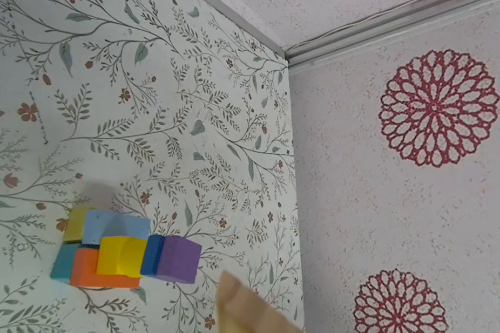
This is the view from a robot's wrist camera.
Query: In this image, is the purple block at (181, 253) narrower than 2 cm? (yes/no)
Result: No
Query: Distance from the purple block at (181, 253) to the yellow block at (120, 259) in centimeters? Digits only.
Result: 6.2
